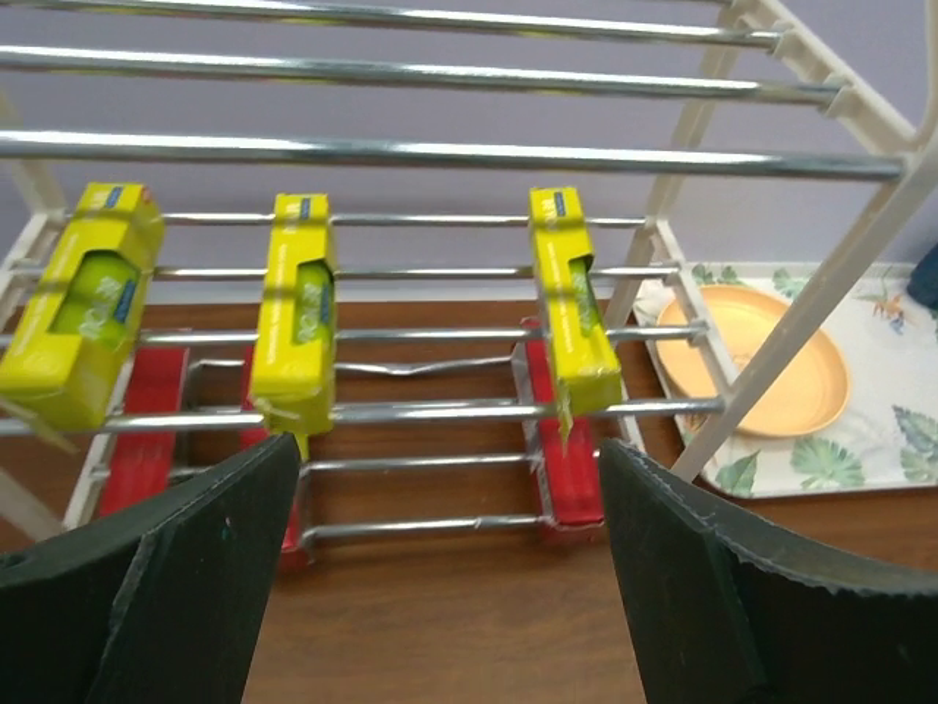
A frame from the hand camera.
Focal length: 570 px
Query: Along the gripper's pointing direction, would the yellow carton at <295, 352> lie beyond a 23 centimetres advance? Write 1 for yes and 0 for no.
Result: 0
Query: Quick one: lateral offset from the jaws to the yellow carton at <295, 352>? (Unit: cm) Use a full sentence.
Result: Lining my fingers up with the yellow carton at <295, 352> takes a sideways move of 8.3 centimetres left.
